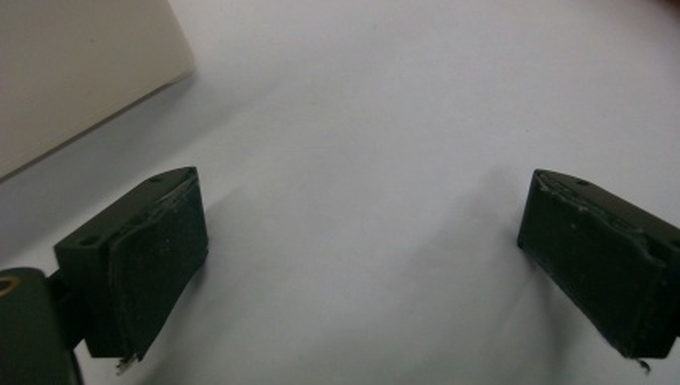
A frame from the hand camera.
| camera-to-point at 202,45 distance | 13 cm |
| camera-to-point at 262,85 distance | 12 cm |
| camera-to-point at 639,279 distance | 6 cm |
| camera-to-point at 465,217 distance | 10 cm |
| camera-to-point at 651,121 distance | 12 cm |
